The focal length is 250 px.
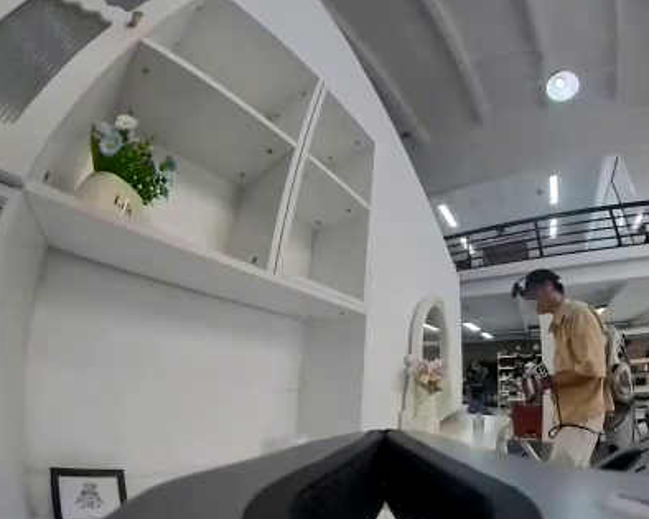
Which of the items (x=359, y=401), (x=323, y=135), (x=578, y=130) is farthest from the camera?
(x=578, y=130)

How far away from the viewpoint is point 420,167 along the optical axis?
552.6 centimetres

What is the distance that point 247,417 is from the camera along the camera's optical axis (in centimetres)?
57.9

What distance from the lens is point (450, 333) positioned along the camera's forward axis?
1.740 m

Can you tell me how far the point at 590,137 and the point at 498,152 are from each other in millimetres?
2096

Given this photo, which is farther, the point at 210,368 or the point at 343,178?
the point at 343,178

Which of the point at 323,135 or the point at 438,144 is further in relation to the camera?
the point at 438,144

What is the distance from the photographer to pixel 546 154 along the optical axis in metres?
4.010

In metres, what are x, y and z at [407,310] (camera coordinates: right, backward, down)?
(0.467, -1.337, 0.284)

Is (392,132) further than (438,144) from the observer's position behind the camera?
No

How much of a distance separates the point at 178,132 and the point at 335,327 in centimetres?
63.2

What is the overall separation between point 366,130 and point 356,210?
0.310 meters

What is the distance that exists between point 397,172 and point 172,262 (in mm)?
1521

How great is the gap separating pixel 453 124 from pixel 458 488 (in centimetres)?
615.1

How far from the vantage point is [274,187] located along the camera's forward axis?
57.6 centimetres

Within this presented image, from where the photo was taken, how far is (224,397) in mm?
561

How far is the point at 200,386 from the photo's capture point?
0.531 m

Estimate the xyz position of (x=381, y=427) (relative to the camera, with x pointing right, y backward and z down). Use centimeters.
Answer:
(22.9, -93.4, 75.2)

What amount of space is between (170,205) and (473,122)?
5904 mm

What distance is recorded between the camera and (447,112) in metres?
4.615

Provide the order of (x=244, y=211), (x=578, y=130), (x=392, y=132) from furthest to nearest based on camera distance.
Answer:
1. (x=578, y=130)
2. (x=392, y=132)
3. (x=244, y=211)

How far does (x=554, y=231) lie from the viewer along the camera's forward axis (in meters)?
3.299

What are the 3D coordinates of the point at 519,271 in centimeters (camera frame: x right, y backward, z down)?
(309.1, -324.4, 5.9)
